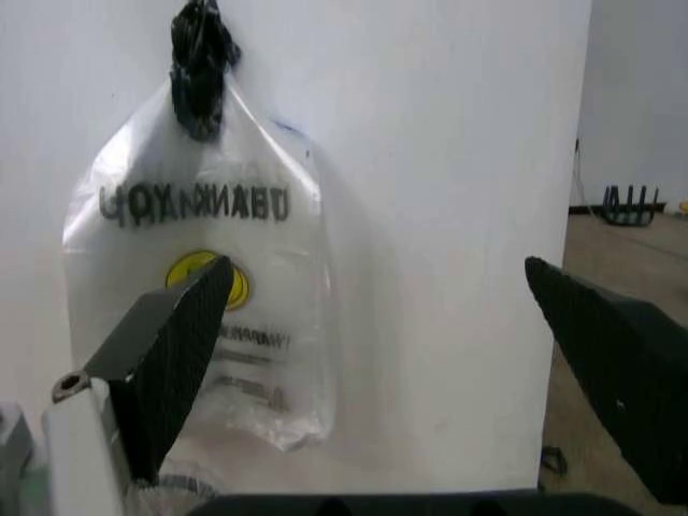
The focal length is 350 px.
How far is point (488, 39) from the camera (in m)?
0.458
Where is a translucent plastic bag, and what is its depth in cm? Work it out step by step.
Location: (163, 201)
Opposite edges: (67, 278), (325, 255)
Span in the image = sqrt((325 - 67)^2 + (278 - 255)^2) = 259 px
True span ≈ 29.5 cm
Depth = focal length * true span / span in the image = 350 * 29.5 / 259 = 39.9 cm
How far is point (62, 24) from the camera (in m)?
0.435
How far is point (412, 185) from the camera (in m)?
0.490
